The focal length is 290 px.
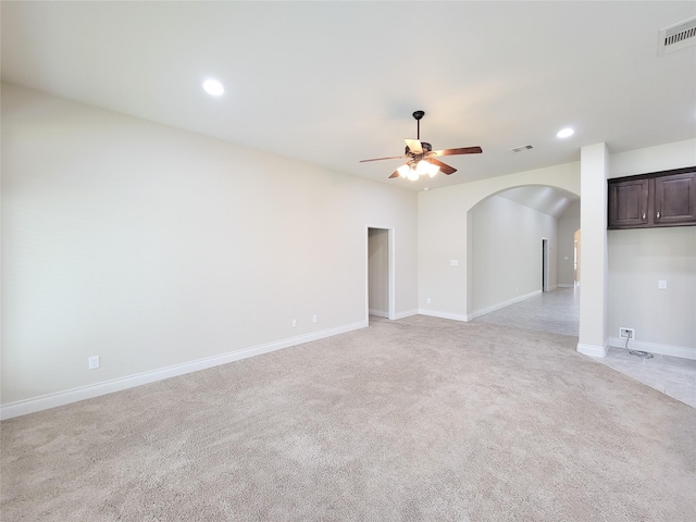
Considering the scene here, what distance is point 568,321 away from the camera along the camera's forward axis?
6.34m

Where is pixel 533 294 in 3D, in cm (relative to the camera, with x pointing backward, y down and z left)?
(-1016, 115, -640)

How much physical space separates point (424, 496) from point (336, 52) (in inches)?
120

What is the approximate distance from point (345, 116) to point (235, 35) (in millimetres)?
1394

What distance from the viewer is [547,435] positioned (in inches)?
91.7

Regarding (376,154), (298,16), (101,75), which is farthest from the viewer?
(376,154)

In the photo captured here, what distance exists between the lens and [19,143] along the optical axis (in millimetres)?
2627

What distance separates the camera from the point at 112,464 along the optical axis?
203 centimetres

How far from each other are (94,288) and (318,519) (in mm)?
2998

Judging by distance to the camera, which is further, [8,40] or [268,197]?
[268,197]

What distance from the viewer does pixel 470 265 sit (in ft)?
21.1

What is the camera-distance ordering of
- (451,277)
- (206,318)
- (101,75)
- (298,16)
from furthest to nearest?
(451,277)
(206,318)
(101,75)
(298,16)

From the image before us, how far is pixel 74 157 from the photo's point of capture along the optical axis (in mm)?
2883

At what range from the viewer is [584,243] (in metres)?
4.20

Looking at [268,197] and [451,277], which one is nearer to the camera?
[268,197]

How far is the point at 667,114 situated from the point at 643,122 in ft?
0.63

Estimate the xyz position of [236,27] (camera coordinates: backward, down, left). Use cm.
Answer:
(-197, -156, 75)

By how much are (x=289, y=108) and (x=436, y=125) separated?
1.67 meters

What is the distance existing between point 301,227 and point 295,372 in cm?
221

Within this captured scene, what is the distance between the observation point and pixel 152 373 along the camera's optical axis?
333cm

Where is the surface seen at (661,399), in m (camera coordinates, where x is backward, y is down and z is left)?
(-2.88, 1.36, -3.07)

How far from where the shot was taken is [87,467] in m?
2.01
